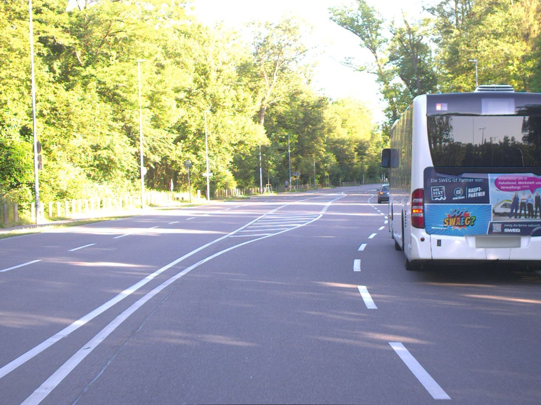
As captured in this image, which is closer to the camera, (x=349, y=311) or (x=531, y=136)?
(x=349, y=311)

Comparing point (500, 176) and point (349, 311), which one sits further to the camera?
point (500, 176)

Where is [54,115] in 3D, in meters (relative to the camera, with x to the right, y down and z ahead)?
(-11.55, -4.64, 61.78)

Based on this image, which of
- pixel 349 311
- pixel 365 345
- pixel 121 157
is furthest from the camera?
pixel 121 157

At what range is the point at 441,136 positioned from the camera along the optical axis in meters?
16.4

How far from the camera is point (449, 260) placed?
54.0 ft

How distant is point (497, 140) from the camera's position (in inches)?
644

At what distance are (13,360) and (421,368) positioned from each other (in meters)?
3.53

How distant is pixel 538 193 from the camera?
1636 centimetres

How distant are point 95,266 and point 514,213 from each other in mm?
8497

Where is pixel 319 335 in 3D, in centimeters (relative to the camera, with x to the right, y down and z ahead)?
(50, 136, 1190)

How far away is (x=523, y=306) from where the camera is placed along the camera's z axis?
1484 centimetres

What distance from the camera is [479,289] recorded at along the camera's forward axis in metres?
17.2

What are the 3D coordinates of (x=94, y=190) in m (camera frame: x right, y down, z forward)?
(-10.36, -0.72, 68.00)

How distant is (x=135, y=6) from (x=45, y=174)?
24.2 metres

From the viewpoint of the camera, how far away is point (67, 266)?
21362 millimetres

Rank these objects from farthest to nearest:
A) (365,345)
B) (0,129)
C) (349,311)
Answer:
(0,129), (349,311), (365,345)

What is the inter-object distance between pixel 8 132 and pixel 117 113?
20620mm

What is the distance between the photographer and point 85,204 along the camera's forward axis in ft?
203

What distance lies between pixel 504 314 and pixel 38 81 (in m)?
50.4

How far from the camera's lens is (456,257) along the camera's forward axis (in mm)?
16453

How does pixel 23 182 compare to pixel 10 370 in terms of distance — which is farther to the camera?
pixel 23 182

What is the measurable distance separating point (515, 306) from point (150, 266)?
28.4 feet
